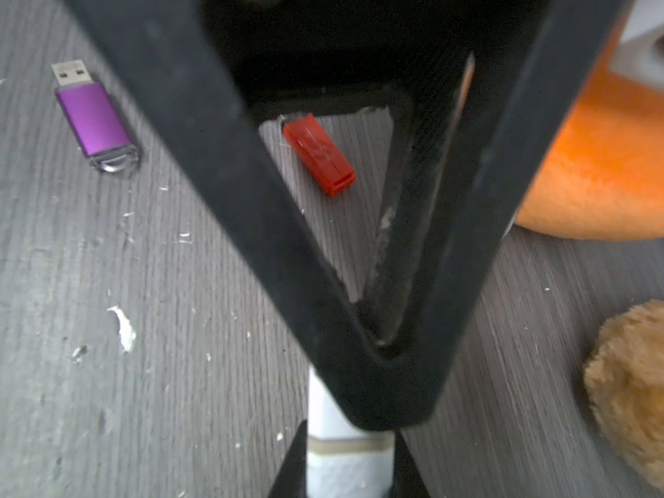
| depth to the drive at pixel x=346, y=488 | 6.5 centimetres |
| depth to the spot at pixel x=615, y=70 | 8.1 centimetres |
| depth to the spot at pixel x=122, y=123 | 14.4 centimetres |
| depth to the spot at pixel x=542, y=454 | 13.1 centimetres |
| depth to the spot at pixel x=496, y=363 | 14.1 centimetres |
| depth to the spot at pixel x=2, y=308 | 11.1 centimetres |
